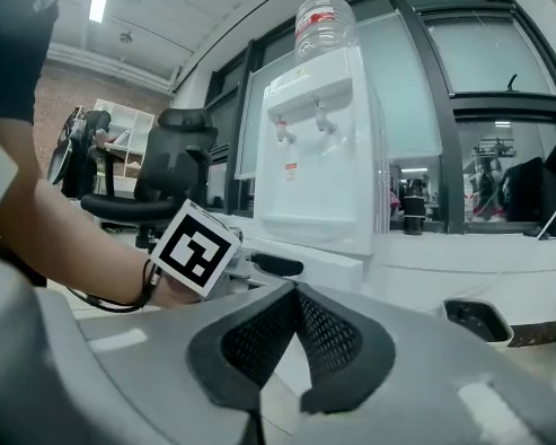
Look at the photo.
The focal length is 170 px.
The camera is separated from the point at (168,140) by 999 mm.
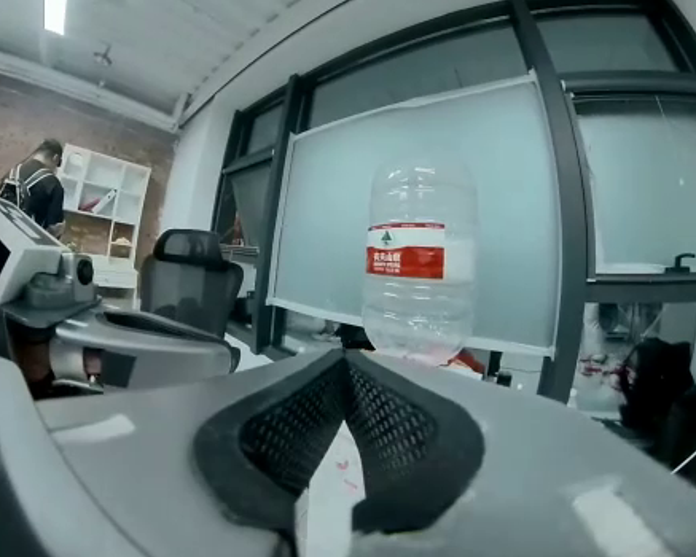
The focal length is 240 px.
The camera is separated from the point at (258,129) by 1954 mm.
